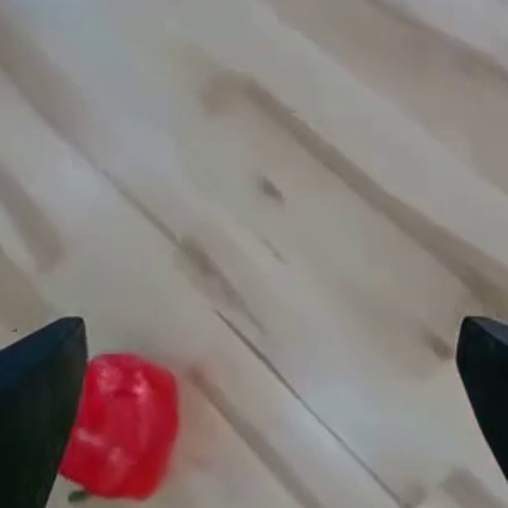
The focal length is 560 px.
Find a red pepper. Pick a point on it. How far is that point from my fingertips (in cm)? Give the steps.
Where the fingertips would meet: at (286, 350), depth ≈ 10.9 cm
Red pepper: at (127, 416), depth ≈ 31.5 cm
Ahead = object depth - fingertip depth = 31.5 - 10.9 = 20.6 cm
Right of the fingertips ≈ -7.1 cm
Down from the fingertips ≈ 7.3 cm
Distance = √(ahead² + right² + down²) = √(20.6² + (-7.1)² + 7.3²) = 23.0 cm
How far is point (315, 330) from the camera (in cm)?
35.3
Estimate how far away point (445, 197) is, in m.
0.340
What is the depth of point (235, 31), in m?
0.400
